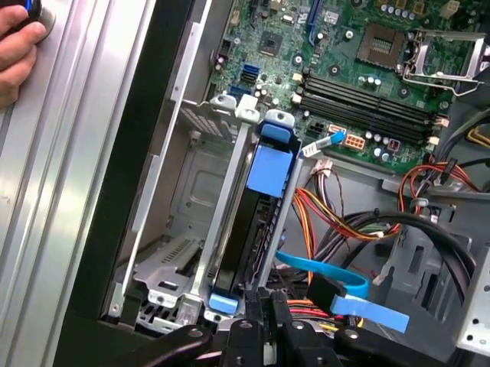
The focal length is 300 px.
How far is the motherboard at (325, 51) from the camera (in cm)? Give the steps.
Real size ≈ 24.4 cm
Edges: (229, 21), (453, 92)
Size in the image = sqrt((453 - 229)^2 + (92 - 21)^2) = 235 px
Depth = focal length * real size / size in the image = 300 * 24.4 / 235 = 31.1 cm
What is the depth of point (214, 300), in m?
0.178
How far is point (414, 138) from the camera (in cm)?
31.2
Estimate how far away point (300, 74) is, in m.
0.319
